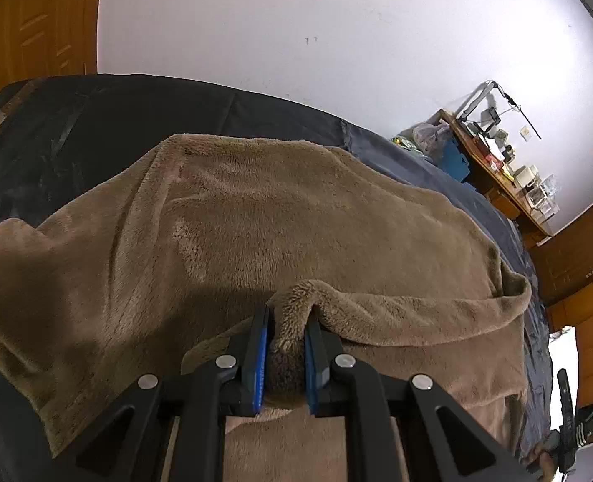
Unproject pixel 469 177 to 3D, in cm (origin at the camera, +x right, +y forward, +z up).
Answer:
(105.3, 124.1, 38.4)

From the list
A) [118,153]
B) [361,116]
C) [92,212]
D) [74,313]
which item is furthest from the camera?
[361,116]

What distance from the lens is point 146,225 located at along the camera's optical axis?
129mm

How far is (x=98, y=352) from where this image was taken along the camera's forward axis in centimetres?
8.9

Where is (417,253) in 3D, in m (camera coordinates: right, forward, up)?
(0.111, 0.215, -0.012)

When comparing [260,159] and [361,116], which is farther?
[361,116]

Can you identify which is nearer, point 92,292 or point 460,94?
point 92,292

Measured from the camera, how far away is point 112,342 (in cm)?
9.5

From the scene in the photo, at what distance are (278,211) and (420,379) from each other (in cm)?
13.8

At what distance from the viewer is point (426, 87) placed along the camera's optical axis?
1134mm

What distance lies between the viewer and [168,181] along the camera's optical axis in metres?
0.15

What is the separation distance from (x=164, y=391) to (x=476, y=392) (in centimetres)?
26.0

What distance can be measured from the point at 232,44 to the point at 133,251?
1.31 m

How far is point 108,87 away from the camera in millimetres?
192

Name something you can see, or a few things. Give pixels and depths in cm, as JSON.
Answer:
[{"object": "fleece", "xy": [271, 228], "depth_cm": 16.7}]

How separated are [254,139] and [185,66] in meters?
1.31

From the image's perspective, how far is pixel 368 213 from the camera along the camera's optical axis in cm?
20.9

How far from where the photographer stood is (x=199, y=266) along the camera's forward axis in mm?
138
